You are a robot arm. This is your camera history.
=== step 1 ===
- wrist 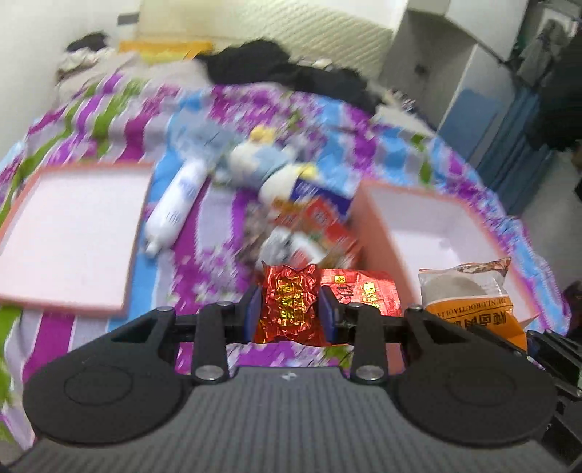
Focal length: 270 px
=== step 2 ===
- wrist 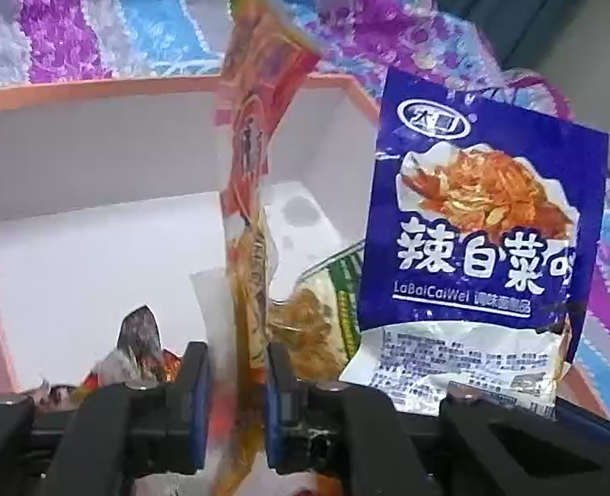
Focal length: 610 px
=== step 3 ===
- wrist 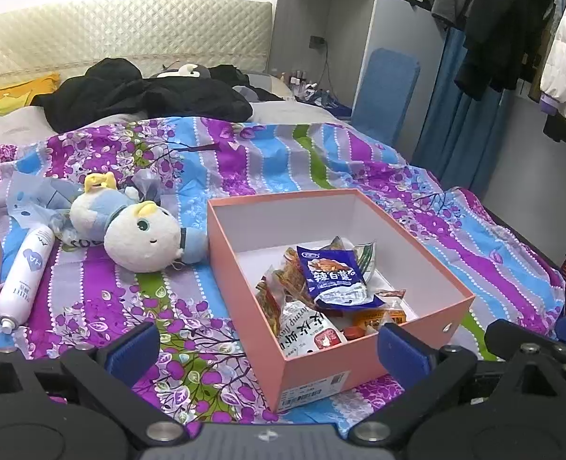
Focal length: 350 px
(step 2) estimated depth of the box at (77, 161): 39.0 cm
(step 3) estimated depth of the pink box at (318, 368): 36.2 cm
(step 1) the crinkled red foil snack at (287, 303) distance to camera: 15.4 cm
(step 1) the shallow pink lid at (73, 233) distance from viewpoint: 37.1 cm
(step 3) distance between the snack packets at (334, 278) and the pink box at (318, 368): 23.7 cm
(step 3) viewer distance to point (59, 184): 61.0 cm
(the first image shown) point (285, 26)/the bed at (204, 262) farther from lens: Point (285, 26)
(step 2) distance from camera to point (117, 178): 42.4 cm
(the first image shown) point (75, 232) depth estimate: 37.4 cm
